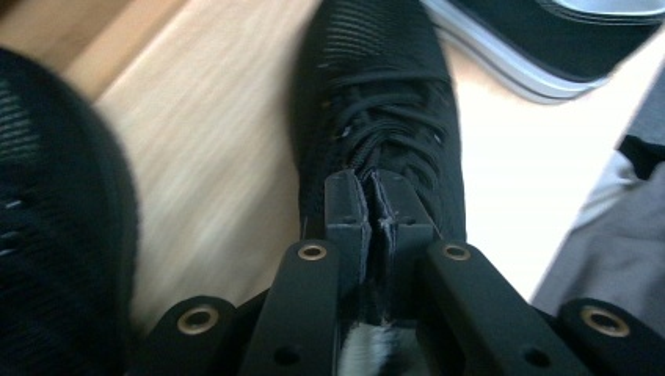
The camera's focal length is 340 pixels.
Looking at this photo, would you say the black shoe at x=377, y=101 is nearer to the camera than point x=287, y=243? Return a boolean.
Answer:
True
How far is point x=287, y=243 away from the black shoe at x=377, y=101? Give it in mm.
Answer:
100 mm.
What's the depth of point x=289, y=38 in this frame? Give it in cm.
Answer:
23.0 cm.
